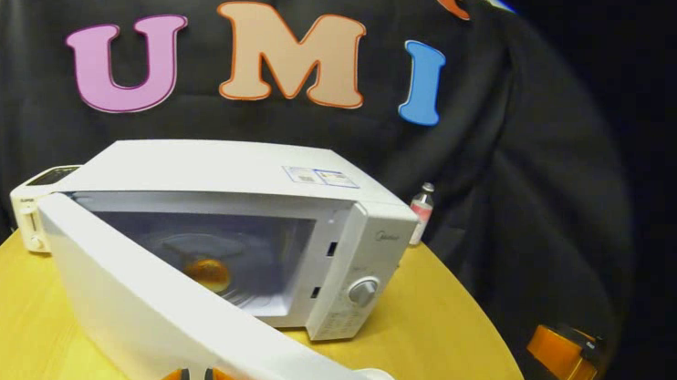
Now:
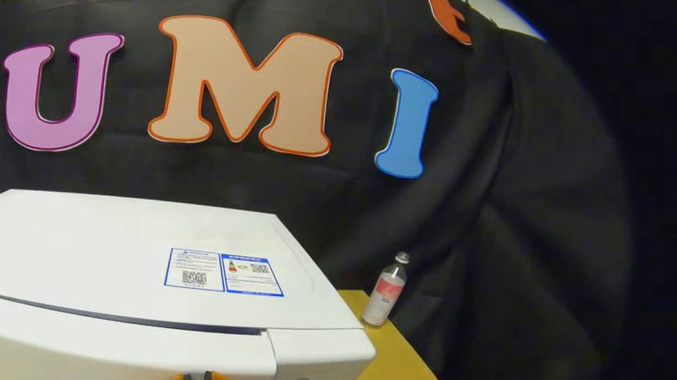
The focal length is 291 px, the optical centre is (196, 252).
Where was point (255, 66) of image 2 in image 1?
[298, 40]
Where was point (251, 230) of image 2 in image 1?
[319, 156]
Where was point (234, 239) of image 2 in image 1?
[318, 163]
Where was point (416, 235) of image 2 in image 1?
[439, 171]
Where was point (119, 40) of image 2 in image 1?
[183, 20]
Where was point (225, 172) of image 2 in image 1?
[282, 123]
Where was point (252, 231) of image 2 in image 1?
[321, 157]
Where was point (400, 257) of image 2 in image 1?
[426, 186]
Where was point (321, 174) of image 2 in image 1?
[357, 122]
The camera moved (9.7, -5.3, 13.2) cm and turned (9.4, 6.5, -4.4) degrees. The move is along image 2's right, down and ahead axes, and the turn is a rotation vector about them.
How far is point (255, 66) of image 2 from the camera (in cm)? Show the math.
In image 1: (298, 40)
Lens distortion: too large to triangulate
Depth ≈ 40.7 cm
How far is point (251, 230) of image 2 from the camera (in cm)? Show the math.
In image 1: (319, 156)
Lens distortion: too large to triangulate
Depth ≈ 29.0 cm
